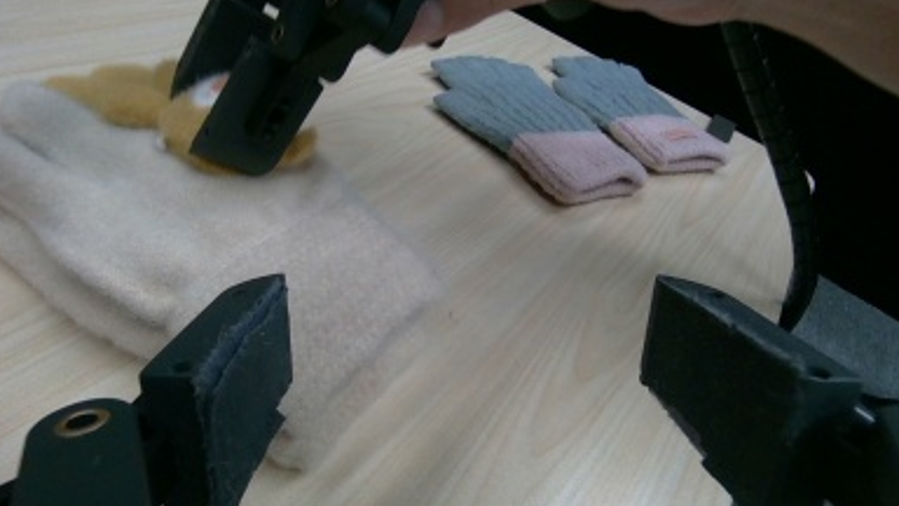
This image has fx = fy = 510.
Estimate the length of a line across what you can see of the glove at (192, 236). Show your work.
Actual span ≈ 17.2 cm
Endpoints: (1, 101), (391, 376)
Span in pixels = √((391 - 1)² + (376 - 101)²) = 477 px
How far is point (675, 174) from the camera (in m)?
0.356
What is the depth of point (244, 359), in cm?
7.7
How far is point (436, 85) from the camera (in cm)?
35.7
